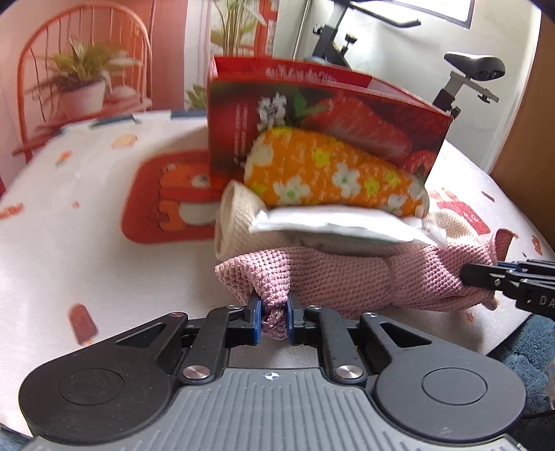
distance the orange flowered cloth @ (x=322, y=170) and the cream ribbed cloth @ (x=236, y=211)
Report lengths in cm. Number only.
8.3
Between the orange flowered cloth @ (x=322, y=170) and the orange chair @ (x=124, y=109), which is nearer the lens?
orange flowered cloth
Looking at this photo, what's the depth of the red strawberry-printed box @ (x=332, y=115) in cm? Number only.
22.1
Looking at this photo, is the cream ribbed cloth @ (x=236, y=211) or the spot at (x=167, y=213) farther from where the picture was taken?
spot at (x=167, y=213)
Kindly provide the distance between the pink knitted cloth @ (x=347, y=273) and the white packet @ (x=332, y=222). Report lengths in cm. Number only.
3.6
